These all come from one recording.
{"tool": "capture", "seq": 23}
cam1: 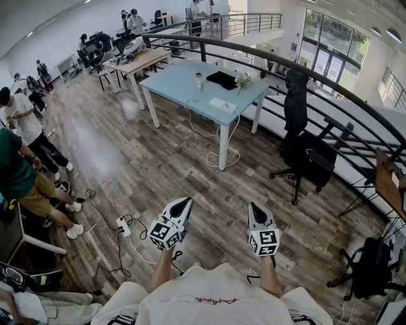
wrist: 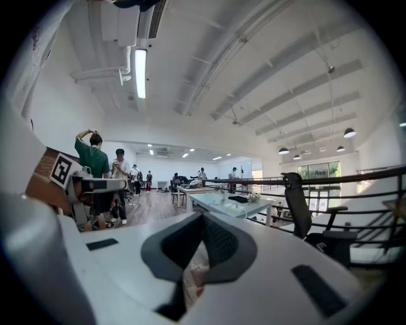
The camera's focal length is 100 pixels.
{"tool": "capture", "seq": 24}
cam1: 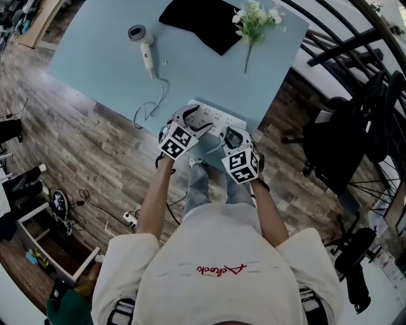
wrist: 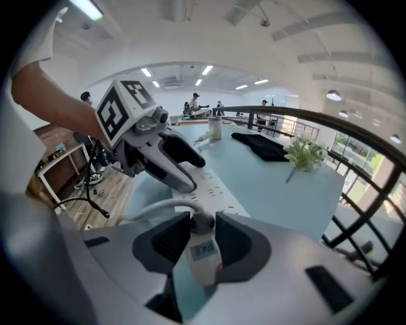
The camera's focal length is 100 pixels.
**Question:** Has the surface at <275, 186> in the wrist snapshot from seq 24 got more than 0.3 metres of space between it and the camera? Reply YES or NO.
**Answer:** NO.

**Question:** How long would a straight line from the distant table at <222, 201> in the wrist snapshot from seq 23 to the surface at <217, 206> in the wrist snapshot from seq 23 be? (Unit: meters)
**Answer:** Looks like 0.21 metres.

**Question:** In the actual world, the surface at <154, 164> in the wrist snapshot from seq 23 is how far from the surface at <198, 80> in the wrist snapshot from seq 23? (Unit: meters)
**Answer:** About 5.15 metres, straight-line.

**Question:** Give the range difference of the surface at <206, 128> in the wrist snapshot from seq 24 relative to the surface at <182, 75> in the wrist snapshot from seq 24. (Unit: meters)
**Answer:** My estimate is -3.36 metres.

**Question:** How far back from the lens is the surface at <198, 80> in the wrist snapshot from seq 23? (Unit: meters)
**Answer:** It's 1.94 metres away.

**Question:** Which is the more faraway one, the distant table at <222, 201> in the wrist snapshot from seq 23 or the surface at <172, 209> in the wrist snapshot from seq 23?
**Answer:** The surface at <172, 209> in the wrist snapshot from seq 23 is deeper.

